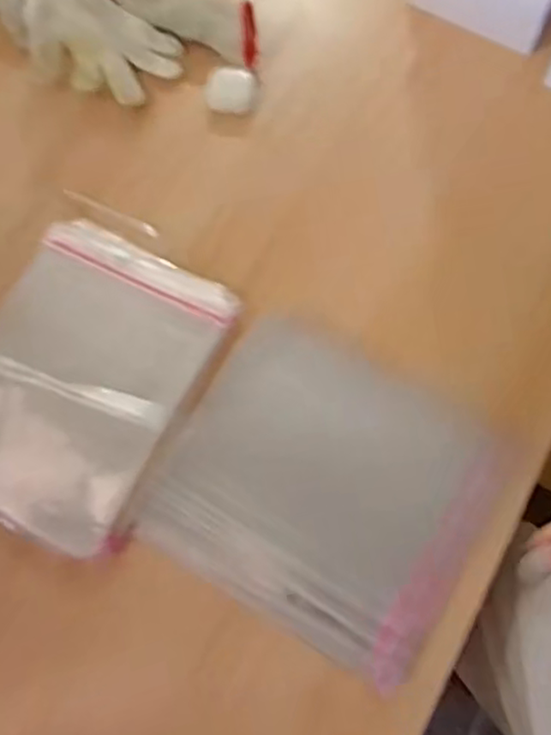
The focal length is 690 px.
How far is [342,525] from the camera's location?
0.580 m

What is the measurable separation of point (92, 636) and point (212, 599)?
9.7 centimetres

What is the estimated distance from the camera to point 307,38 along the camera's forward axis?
0.729 metres

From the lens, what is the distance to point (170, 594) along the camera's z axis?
0.567 m

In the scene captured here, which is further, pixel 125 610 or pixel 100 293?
pixel 100 293

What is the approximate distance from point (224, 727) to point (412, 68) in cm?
63.5

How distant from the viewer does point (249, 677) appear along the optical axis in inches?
21.61

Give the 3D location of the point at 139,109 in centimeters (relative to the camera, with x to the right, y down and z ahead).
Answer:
(-14.2, -27.0, 70.9)

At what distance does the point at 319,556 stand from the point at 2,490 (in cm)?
26.6

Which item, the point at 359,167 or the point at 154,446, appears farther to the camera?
the point at 359,167

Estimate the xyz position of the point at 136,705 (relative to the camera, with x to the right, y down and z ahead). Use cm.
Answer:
(-10.7, 26.0, 54.2)

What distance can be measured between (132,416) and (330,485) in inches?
7.01

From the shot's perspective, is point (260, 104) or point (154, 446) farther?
point (260, 104)

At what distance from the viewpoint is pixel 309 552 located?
0.577 metres

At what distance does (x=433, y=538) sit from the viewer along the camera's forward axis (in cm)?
56.6

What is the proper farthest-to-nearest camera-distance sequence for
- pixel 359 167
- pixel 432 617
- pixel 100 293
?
1. pixel 359 167
2. pixel 100 293
3. pixel 432 617

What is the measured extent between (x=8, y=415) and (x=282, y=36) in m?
0.486

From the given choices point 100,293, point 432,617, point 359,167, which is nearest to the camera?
point 432,617

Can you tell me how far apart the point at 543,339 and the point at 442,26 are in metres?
0.358

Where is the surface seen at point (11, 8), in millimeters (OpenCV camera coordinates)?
(-276, -375, 710)

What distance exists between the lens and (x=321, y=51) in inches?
28.46

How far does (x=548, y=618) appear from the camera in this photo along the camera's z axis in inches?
22.52

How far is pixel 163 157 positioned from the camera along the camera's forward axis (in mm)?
697
